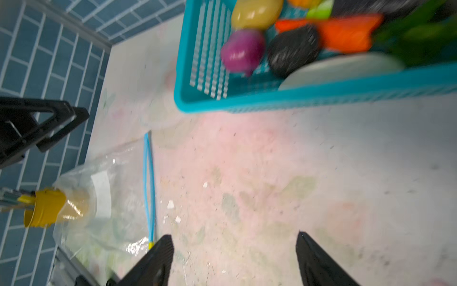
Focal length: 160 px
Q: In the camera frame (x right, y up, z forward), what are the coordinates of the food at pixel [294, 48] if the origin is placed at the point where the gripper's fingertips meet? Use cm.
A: [8.4, 17.7, 12.1]
